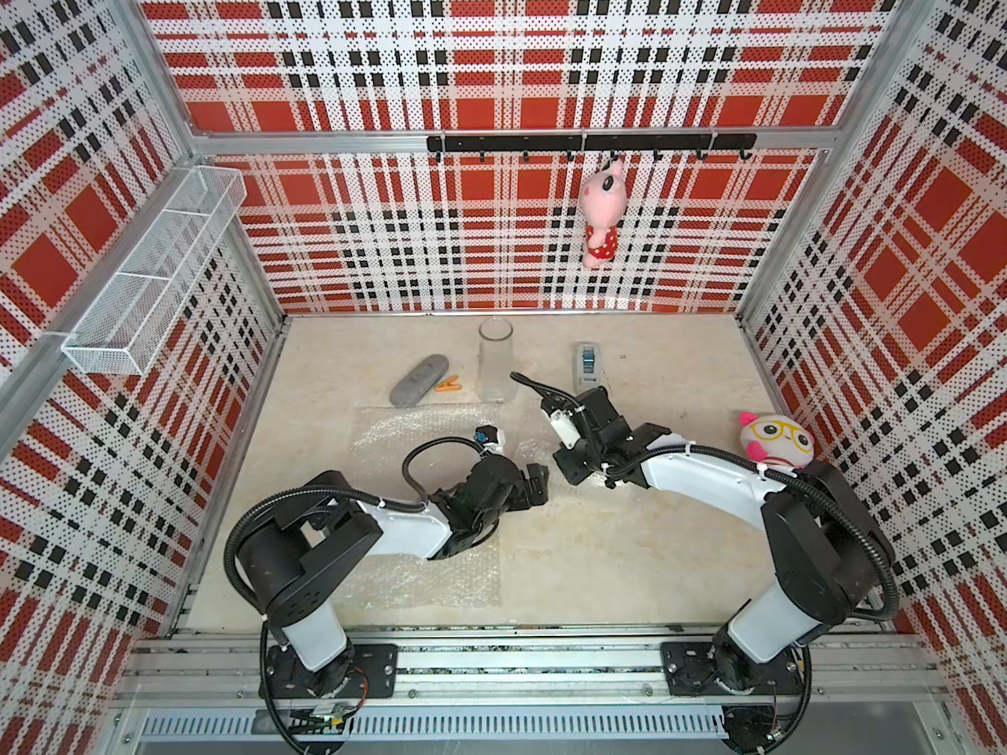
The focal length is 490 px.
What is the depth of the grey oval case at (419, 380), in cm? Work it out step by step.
Endpoints: (394, 405), (444, 355)
True size ≈ 16.3 cm
Apparent size = sqrt((444 - 394)^2 + (405 - 355)^2) = 71 px
Distance from the camera = focal length * true size / apparent size = 490 * 16.3 / 71 = 112.5 cm
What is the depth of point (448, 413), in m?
1.032
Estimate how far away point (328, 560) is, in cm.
46.2
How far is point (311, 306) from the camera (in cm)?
126.7
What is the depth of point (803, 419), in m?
1.061
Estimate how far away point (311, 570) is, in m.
0.456
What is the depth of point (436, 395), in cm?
108.9
